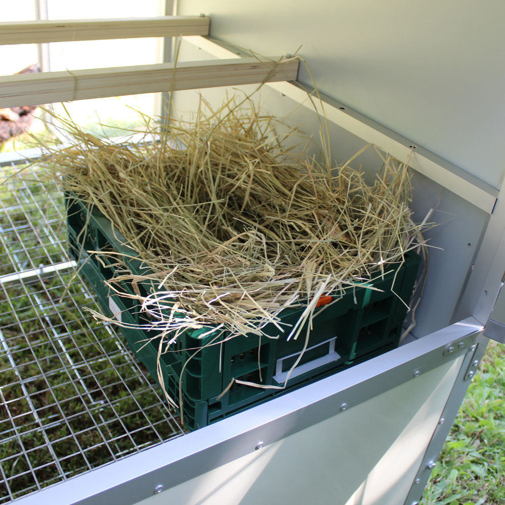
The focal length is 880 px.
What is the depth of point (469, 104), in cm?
125.2
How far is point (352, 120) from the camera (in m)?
1.422
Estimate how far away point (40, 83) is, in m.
1.303
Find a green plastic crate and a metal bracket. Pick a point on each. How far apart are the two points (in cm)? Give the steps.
Green plastic crate: pixel (245, 354), depth ≈ 120.7 cm
Metal bracket: pixel (471, 363), depth ≈ 126.7 cm
Offset in the image plane ≈ 32.6 cm
Depth offset = 126.7 − 120.7 = 6.0 cm
Total distance = √(offset in the image plane² + depth offset²) = √(32.6² + 6.0²) = 33.1 cm
